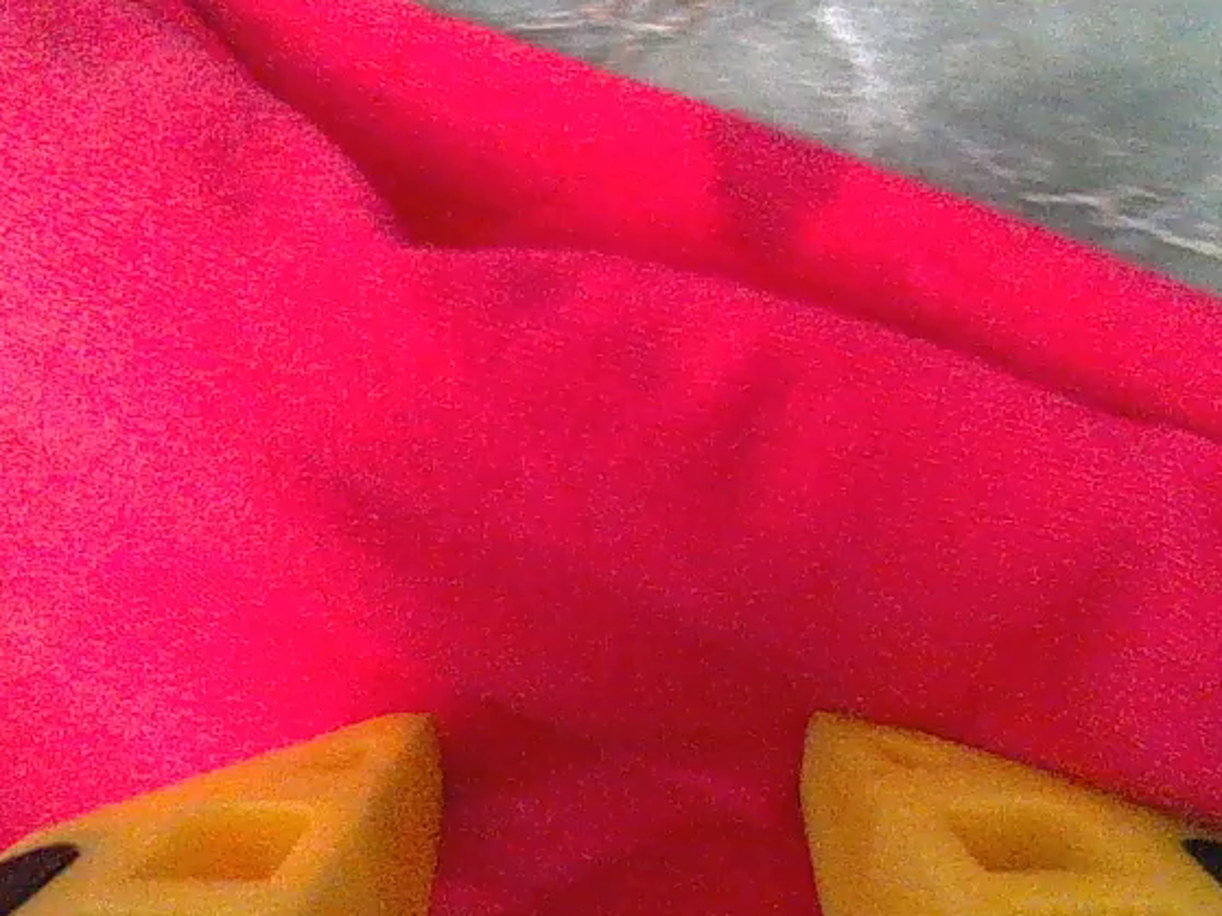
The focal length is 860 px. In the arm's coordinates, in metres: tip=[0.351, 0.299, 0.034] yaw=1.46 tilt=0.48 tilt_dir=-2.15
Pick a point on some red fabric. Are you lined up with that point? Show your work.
Red fabric: at (385, 359)
Where the gripper would land: (626, 748)
Gap right in the image ~ -0.027 m
Gap up in the image ~ 0.042 m
Image right, in the arm's axes = (cos(yaw), sin(yaw)) = (cos(1.46), sin(1.46)) = (0.111, 0.994)
Image up, in the arm's axes = (-sin(yaw), cos(yaw)) = (-0.994, 0.111)
Move = gap right * image right + gap up * image up = -0.027 * (0.111, 0.994) + 0.042 * (-0.994, 0.111) = (-0.045, -0.022) m
New position = tip + move = (0.351, 0.299) + (-0.045, -0.022) = (0.306, 0.277) m
Length of the move = sqrt((-0.045)**2 + (-0.022)**2) = 0.050 m
Lined up (within 0.02 m)? 0.050 >= 0.02, so no
